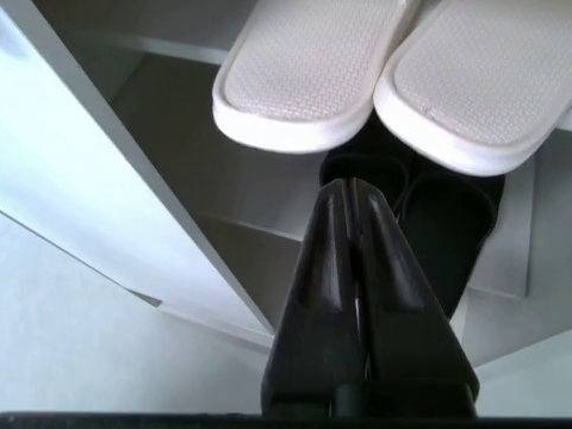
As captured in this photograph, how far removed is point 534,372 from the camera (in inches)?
23.93

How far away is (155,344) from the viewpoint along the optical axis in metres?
0.77

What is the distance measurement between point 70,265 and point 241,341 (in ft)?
1.45

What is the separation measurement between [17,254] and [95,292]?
240 mm

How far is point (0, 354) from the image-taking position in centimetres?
83.6

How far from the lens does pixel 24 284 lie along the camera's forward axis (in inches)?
35.21

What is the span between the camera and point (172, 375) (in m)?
0.75

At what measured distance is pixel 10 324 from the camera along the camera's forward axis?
33.57 inches

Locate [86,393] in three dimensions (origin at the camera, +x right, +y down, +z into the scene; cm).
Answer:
(-37.6, 33.9, 76.4)

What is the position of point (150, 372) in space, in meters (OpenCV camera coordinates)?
(-0.255, 0.299, 0.757)

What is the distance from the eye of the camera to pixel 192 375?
738mm

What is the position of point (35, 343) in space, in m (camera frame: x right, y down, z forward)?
(-0.503, 0.261, 0.822)

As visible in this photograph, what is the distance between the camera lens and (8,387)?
813 mm

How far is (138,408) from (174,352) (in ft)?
0.37

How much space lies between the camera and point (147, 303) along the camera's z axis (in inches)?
32.05
